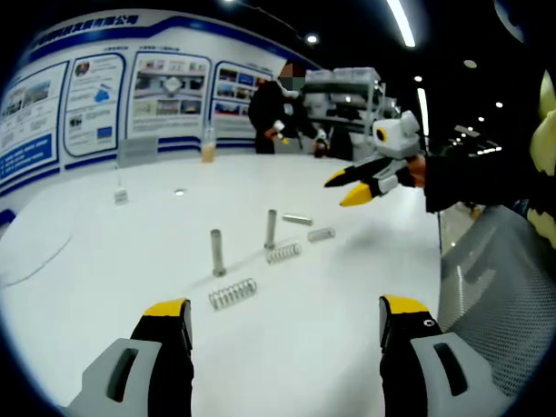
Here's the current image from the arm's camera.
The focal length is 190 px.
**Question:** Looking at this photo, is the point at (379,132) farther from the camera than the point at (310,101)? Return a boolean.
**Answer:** False

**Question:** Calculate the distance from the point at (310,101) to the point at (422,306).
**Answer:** Roughly 331.2 cm

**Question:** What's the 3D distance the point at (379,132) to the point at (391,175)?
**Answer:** Roughly 8.4 cm

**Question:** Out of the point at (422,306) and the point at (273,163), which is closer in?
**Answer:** The point at (422,306)

